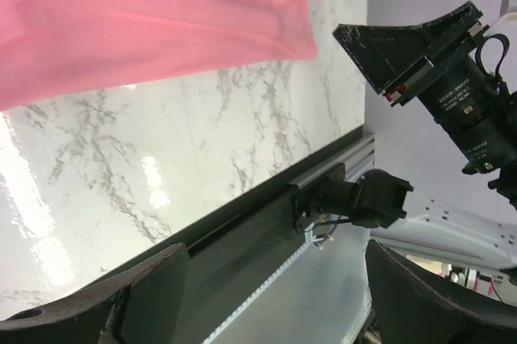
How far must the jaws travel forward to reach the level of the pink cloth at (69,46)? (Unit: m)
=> 0.157
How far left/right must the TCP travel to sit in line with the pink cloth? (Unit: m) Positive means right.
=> -0.147
